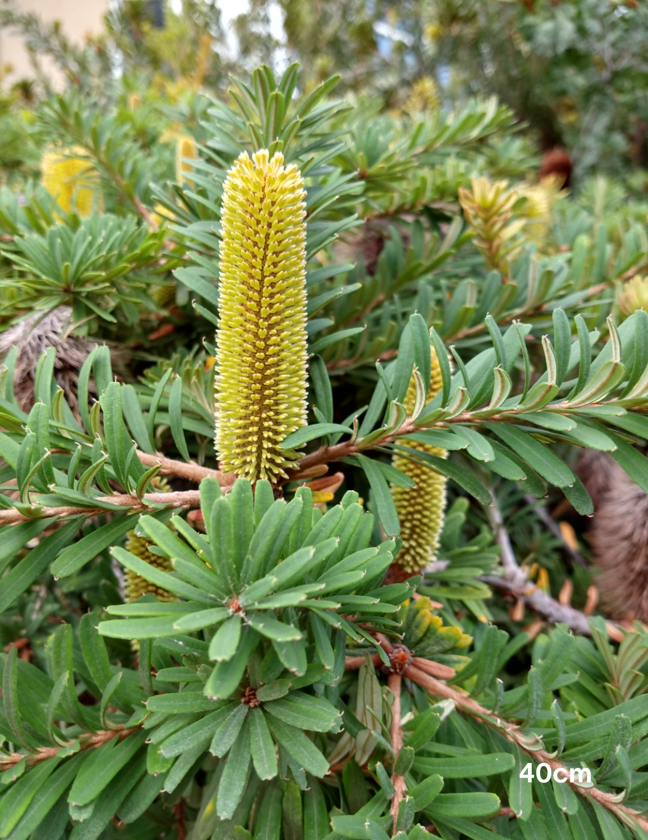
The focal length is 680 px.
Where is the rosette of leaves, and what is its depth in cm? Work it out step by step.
Location: (261, 581)
Opposite edges: (110, 606), (405, 584)
Apparent span = sqrt((405 - 110)^2 + (606 - 584)^2) = 296 px
True span ≈ 9.5 cm
Distance = focal length * true span / apparent span = 680 * 9.5 / 296 = 21.8 cm
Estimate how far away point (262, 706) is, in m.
0.242
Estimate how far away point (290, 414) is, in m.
0.288
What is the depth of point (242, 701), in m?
0.240
